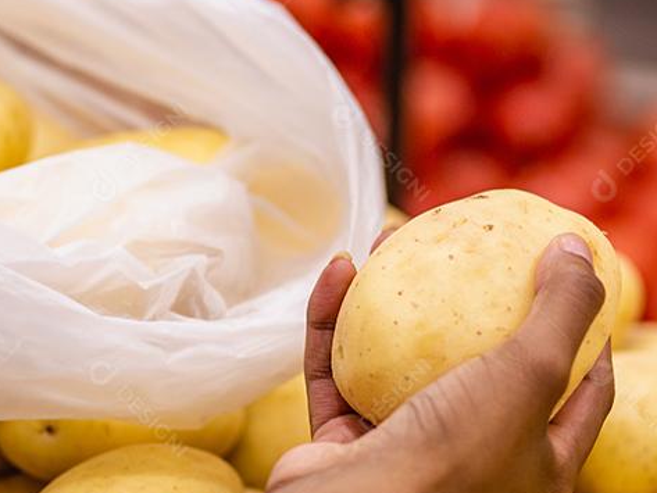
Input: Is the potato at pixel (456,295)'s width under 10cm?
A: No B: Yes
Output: B
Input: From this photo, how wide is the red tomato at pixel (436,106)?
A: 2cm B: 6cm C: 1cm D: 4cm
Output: B
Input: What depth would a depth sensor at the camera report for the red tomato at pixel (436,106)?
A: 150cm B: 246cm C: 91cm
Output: A
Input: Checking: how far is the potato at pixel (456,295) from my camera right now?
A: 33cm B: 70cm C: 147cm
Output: B
